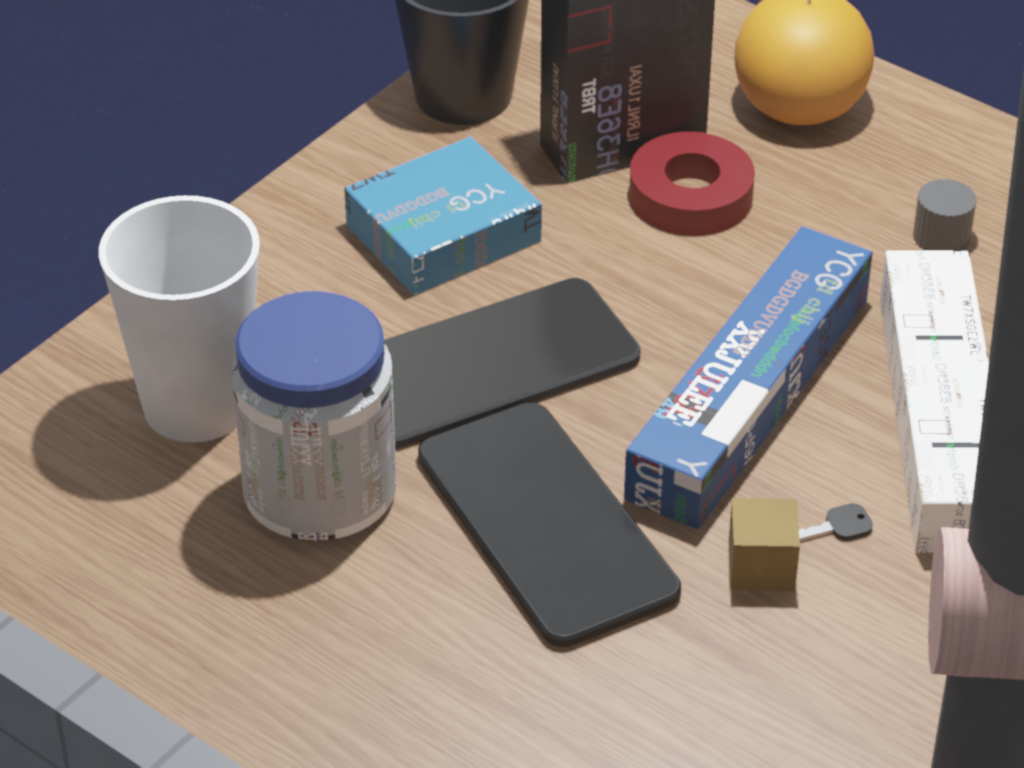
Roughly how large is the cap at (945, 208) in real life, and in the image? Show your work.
Physical size ≈ 4.0 cm
Endpoints: (940, 250), (949, 180)
Size in the image = √((949 - 940)² + (250 - 180)²) = 71 px
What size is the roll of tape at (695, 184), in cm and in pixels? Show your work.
Physical size ≈ 7.0 cm
Endpoints: (629, 184), (753, 184)
Size in the image = 753 - 629 = 124 px
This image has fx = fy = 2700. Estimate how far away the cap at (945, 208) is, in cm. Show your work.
Depth = focal length × physical size / size in the image = 2700 × 4.0 / 71 = 152.1 cm
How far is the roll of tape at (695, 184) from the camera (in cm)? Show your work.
Depth = focal length × physical size / size in the image = 2700 × 7.0 / 124 = 152.4 cm
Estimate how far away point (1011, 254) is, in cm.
97.6
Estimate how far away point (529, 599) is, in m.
1.312
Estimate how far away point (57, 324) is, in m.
2.709
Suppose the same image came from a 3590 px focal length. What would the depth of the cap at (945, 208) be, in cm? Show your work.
Depth = focal length × physical size / size in the image = 3590 × 4.0 / 71 = 202.3 cm
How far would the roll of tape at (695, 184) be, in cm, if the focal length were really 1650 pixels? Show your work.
Depth = focal length × physical size / size in the image = 1650 × 7.0 / 124 = 93.1 cm
